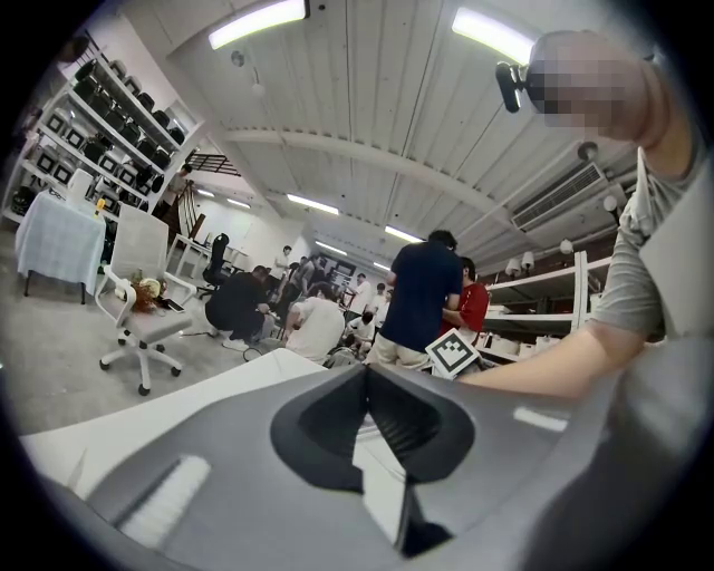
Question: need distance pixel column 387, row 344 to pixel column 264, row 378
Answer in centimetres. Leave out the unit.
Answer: 83.0

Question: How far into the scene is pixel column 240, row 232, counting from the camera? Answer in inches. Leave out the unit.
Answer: 167.3

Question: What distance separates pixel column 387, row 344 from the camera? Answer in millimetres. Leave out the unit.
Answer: 981

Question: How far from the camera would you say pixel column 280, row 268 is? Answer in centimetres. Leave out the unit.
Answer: 388.5

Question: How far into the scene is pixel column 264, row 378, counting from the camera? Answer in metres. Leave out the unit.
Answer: 0.246

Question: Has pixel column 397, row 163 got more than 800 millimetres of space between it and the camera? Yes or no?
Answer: yes

